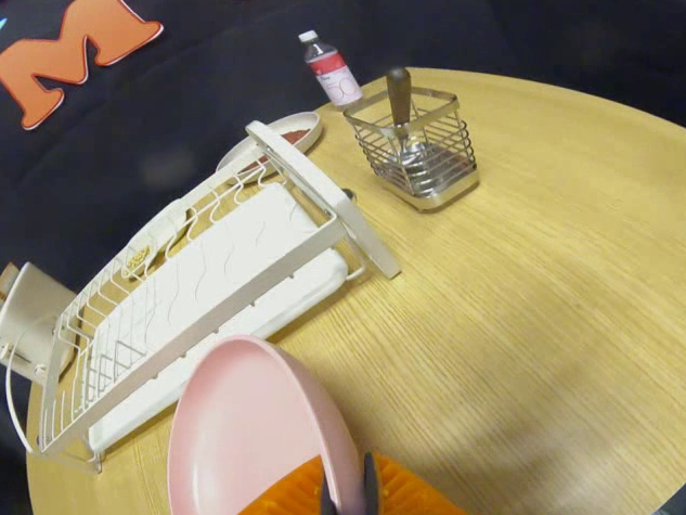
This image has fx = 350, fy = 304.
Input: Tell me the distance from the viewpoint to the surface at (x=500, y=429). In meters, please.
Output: 0.152 m
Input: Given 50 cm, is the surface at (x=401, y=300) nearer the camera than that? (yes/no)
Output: Yes
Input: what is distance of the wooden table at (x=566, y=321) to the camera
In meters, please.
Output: 0.183 m
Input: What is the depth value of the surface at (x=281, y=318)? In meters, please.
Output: 0.255 m
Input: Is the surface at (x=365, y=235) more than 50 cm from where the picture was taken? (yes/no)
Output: No
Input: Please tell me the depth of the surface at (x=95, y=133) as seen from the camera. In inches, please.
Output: 21.4 in
